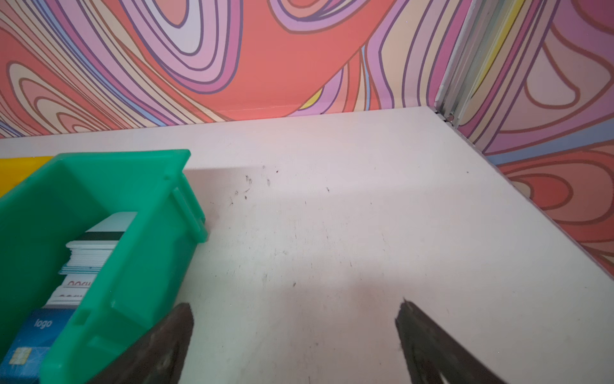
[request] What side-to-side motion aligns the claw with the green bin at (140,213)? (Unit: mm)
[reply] Around 104 millimeters to the left.
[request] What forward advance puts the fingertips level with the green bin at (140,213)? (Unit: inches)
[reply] Roughly 2 inches ahead of the tips.
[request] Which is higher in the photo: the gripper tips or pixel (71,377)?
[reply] The gripper tips are higher in the photo.
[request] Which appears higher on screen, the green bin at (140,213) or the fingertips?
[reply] The green bin at (140,213) is higher in the picture.
